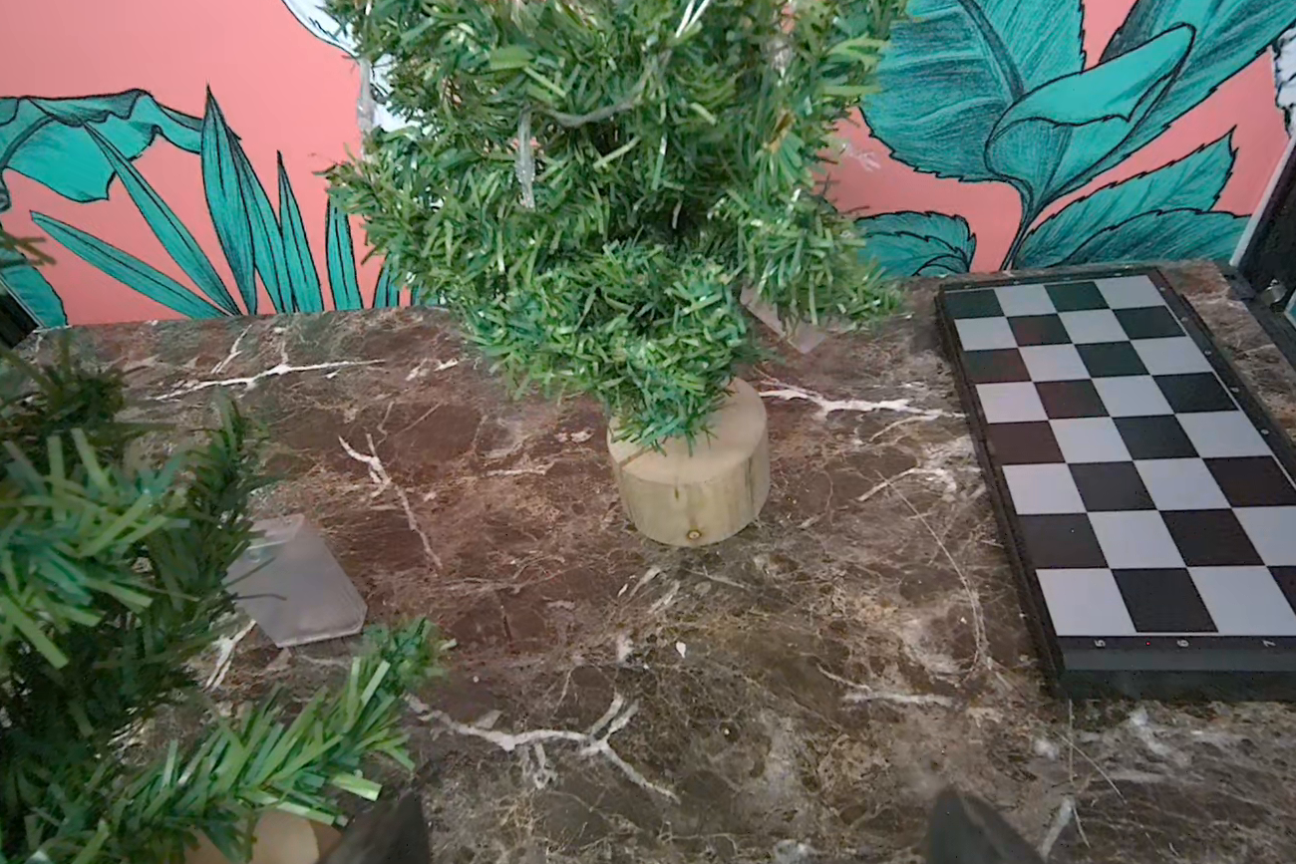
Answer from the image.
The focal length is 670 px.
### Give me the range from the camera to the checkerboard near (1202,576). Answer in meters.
0.300

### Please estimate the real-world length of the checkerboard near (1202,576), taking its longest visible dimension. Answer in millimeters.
279

